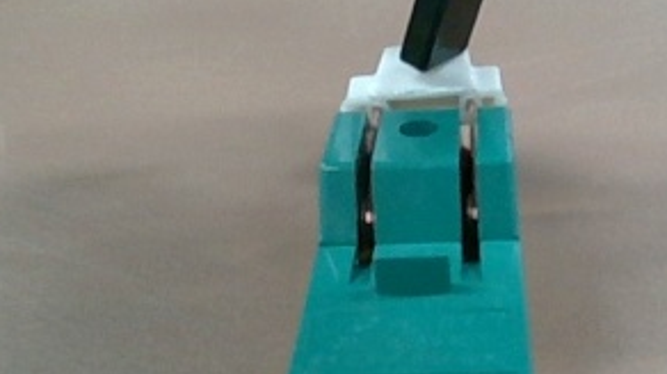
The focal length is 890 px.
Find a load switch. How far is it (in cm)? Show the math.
Location: (410, 347)
Endpoints: (295, 342), (528, 333)
Size in the image = sqrt((528 - 295)^2 + (342 - 333)^2) = 233 px
Physical size ≈ 4.2 cm
Distance = focal length * physical size / size in the image = 890 * 4.2 / 233 = 16.0 cm
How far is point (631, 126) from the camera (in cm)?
29.8
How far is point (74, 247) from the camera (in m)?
0.248
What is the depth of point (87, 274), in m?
0.237
